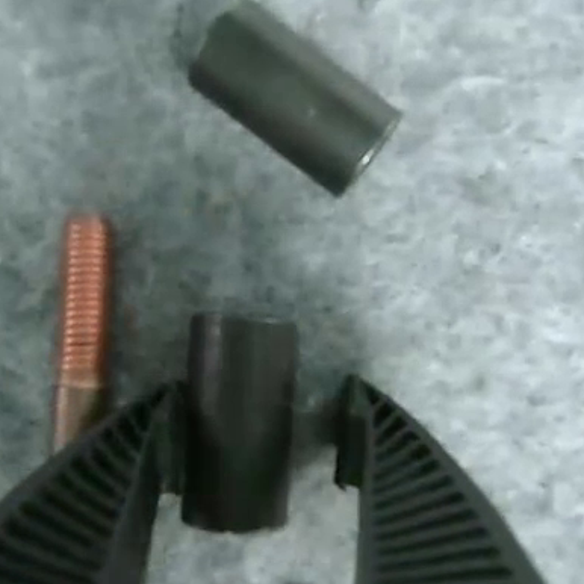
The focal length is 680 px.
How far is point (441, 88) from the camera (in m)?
0.12
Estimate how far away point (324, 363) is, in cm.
12.3
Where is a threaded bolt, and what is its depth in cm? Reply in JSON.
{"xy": [83, 313], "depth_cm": 11.7}
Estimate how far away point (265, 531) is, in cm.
11.0
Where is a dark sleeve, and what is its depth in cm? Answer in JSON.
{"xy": [239, 430], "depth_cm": 10.9}
